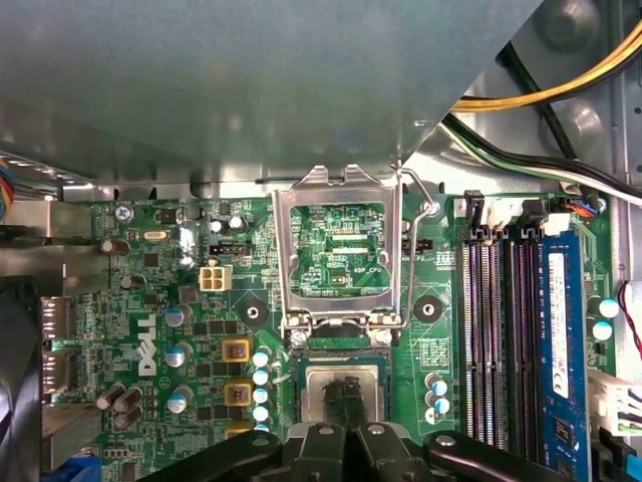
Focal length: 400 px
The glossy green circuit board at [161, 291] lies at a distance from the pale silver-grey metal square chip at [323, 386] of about 81 millimetres.
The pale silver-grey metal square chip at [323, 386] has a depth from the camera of 165 millimetres.
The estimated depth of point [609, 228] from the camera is 172 millimetres.
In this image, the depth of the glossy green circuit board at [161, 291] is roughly 172 millimetres.
